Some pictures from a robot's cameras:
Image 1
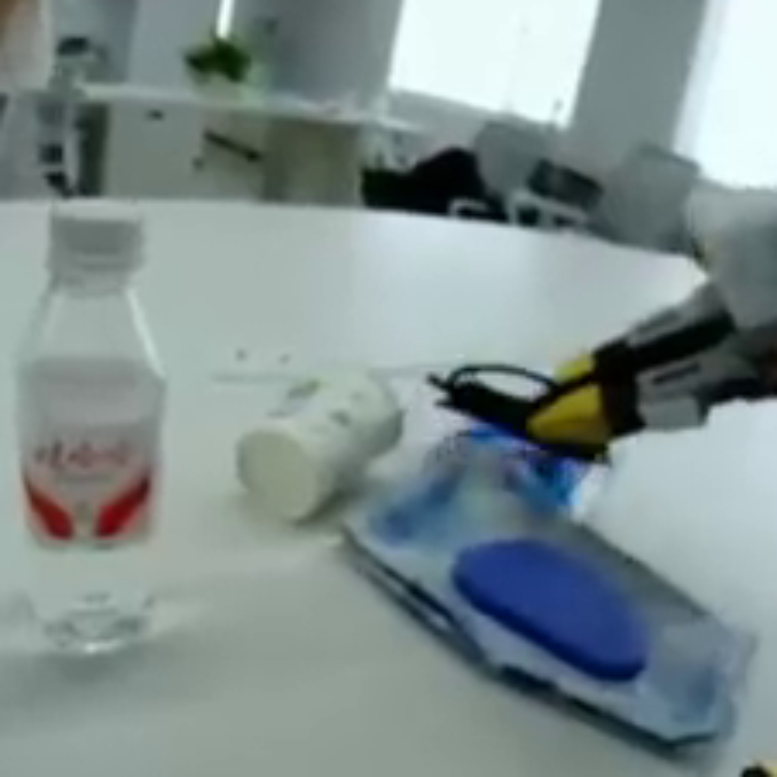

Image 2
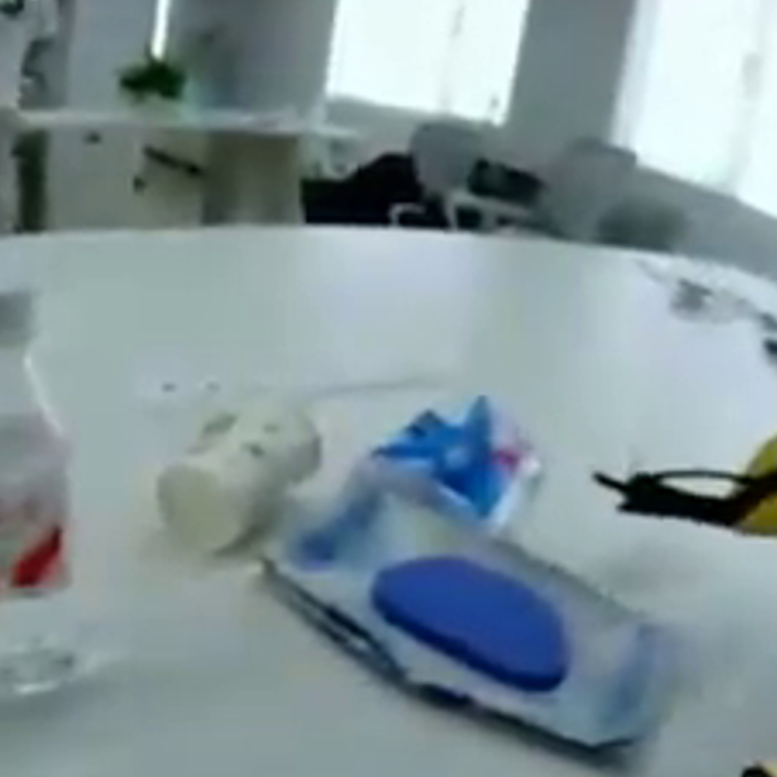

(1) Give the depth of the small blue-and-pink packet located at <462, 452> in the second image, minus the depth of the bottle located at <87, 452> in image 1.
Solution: 26.7 cm
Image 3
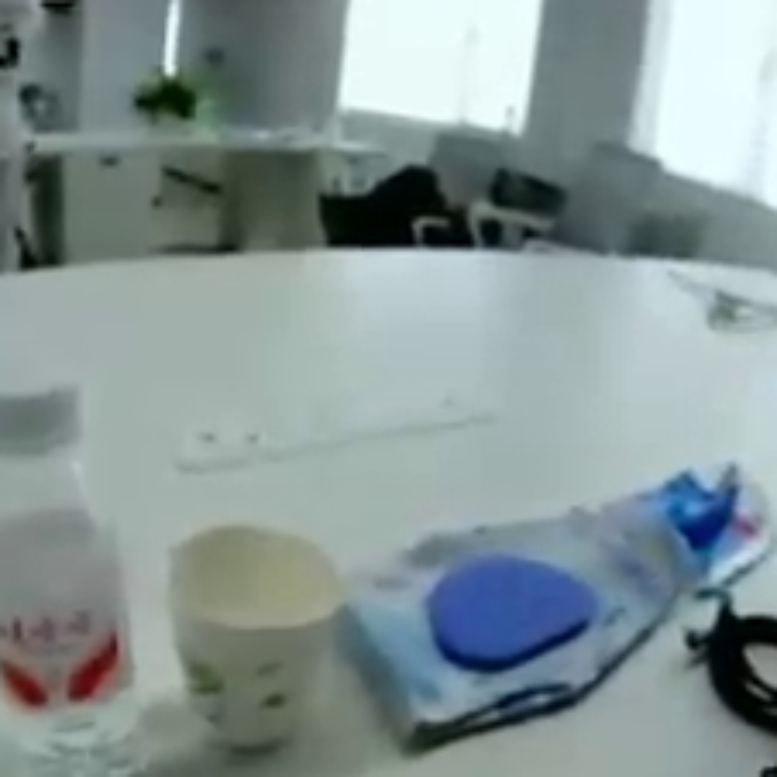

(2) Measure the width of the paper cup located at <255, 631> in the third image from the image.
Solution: 6.1 cm
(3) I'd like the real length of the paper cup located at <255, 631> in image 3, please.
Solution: 9.6 cm
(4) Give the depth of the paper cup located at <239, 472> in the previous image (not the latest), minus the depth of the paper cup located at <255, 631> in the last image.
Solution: 11.9 cm
